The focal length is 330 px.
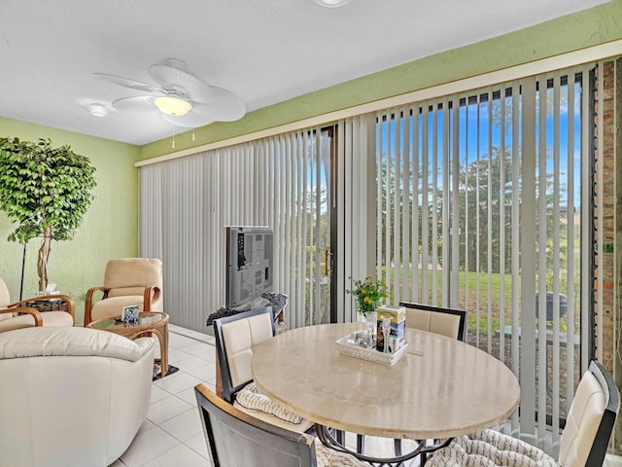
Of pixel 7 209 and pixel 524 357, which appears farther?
pixel 7 209

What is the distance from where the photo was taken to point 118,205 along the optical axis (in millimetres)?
5141

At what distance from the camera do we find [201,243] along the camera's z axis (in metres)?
4.36

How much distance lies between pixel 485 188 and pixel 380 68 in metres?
1.34

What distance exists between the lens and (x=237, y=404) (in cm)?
172

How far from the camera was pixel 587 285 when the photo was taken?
2.02 meters

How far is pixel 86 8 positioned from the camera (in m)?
2.03

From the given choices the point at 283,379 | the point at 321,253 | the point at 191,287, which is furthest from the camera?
the point at 191,287

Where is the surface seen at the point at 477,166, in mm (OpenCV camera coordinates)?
(1184, -473, 2332)

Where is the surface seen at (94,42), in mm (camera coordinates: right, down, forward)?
(-1580, -1396, 2398)

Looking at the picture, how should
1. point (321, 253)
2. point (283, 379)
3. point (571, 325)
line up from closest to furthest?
point (283, 379), point (571, 325), point (321, 253)

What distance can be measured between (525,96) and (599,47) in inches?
16.6

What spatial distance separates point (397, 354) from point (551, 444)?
1.50 m

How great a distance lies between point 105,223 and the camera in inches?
196

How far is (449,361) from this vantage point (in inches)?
60.1

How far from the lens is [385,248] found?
2.78m

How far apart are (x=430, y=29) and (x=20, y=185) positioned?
4171mm

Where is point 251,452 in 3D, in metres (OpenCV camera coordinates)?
(-0.15, 0.54, 0.82)

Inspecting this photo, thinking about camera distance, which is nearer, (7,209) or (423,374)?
(423,374)

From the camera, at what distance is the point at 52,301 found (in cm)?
361

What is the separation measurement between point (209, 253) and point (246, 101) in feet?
6.31

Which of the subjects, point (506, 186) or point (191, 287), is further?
point (191, 287)

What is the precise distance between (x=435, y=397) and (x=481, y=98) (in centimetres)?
212
